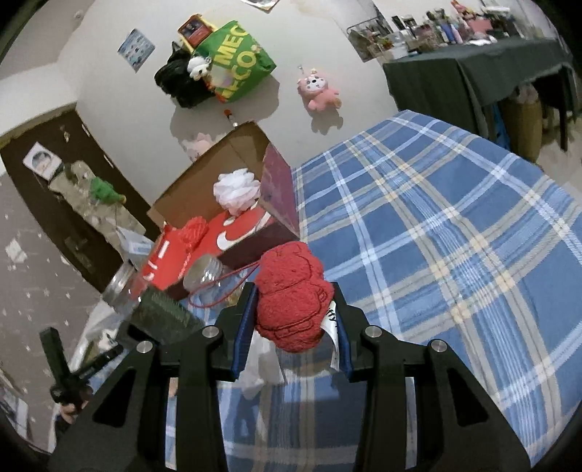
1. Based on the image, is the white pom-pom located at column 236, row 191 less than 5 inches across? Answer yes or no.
yes
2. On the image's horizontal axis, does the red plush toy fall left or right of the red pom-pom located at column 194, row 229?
right
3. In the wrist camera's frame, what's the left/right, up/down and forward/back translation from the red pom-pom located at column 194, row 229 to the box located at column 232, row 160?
3.3 inches right, 5.9 inches up, 0.1 inches forward
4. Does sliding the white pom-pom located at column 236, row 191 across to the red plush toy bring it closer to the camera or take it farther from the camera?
closer
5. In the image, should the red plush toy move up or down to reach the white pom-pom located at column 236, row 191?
up
